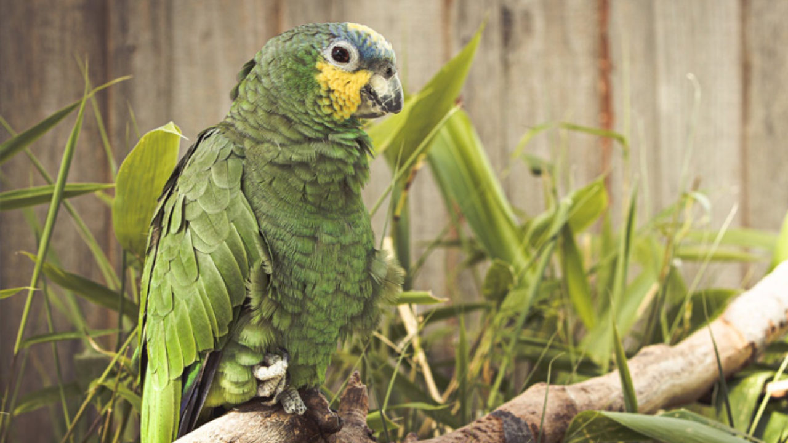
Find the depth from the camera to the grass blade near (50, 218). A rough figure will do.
Roughly 52 centimeters
